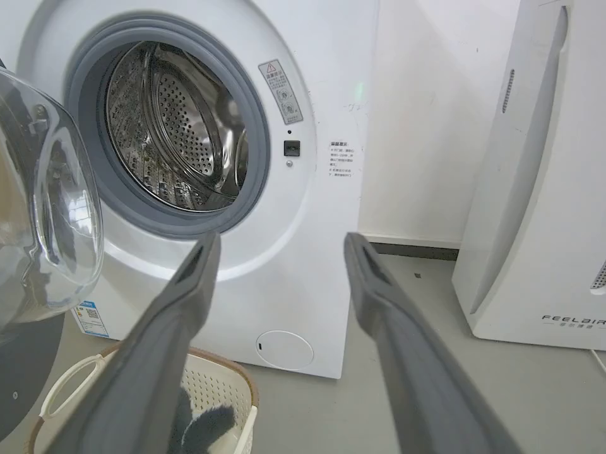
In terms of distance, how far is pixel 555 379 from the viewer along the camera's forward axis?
0.662 m

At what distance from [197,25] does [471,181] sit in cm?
80.7

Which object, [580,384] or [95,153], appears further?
[580,384]

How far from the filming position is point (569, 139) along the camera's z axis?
1.635 feet

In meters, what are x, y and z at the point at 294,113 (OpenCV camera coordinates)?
(-0.011, -0.149, 0.406)

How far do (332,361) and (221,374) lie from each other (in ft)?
0.693

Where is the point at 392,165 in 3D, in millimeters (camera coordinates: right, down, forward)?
(256, -177, 913)

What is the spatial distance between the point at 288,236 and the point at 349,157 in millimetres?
152

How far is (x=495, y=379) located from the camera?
662 mm

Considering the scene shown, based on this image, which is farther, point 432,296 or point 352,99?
point 432,296

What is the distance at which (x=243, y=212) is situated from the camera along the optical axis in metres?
0.487

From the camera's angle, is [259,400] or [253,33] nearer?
[253,33]

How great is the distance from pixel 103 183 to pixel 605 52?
786 mm

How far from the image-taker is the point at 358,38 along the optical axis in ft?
1.117

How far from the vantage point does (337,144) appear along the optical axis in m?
0.398

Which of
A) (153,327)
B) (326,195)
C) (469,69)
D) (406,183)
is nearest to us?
(153,327)

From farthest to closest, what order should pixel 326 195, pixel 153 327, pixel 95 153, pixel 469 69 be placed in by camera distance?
pixel 469 69, pixel 95 153, pixel 326 195, pixel 153 327

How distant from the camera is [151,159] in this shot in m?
0.785

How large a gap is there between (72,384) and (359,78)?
0.737 m

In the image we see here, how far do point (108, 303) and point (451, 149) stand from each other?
925 mm

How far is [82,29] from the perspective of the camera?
1.285ft

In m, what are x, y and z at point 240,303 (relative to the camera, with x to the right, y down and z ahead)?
(-0.113, 0.139, 0.558)

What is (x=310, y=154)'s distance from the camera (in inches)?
16.69
